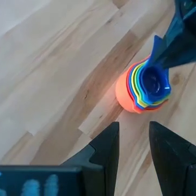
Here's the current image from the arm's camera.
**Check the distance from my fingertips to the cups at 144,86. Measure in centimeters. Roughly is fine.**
18 cm

